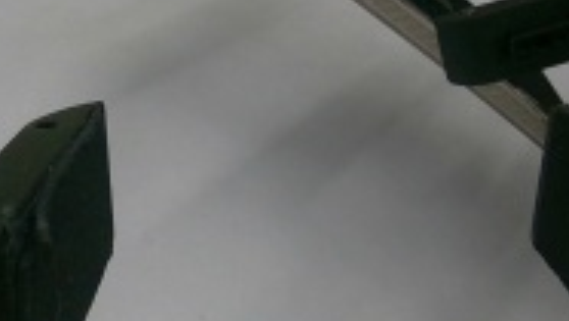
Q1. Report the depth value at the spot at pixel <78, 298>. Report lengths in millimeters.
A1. roughly 86 mm

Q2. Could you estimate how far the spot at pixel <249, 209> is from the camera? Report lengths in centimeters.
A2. roughly 26.7 cm

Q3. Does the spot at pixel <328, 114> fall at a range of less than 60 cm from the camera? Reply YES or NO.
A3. YES

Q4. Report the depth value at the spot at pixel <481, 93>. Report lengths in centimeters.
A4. roughly 21.1 cm

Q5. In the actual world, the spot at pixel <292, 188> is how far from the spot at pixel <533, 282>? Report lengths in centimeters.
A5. roughly 12.5 cm

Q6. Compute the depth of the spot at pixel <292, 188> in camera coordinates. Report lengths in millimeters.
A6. roughly 282 mm

